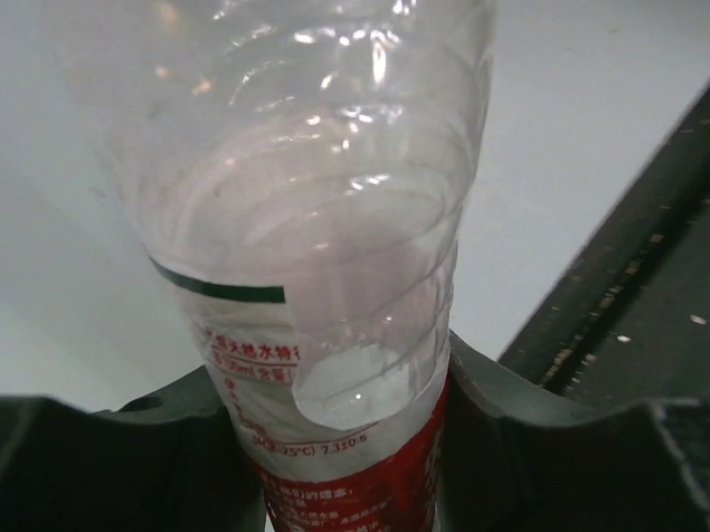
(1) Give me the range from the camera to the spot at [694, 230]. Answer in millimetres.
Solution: Close to 221 millimetres.
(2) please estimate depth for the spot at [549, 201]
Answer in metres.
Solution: That's 0.231 metres.
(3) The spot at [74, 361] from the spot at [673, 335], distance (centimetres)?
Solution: The distance is about 32.7 centimetres.
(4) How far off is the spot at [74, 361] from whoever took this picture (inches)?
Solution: It's about 9.9 inches away.
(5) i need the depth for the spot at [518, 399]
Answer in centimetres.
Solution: Depth: 7.6 centimetres.
